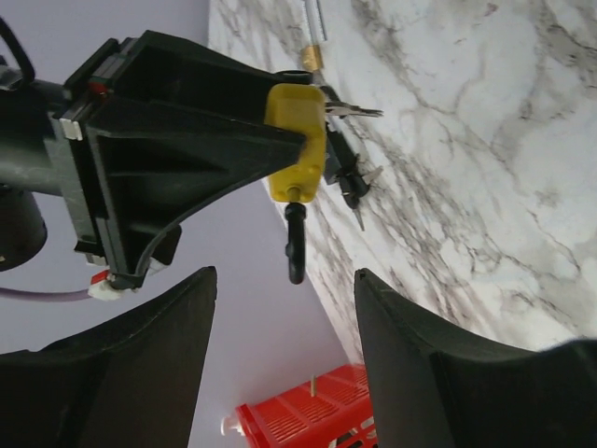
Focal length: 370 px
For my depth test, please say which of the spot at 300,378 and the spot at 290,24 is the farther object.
The spot at 300,378
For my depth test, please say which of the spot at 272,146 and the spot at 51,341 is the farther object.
The spot at 51,341
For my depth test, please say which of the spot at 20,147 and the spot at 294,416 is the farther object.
The spot at 294,416
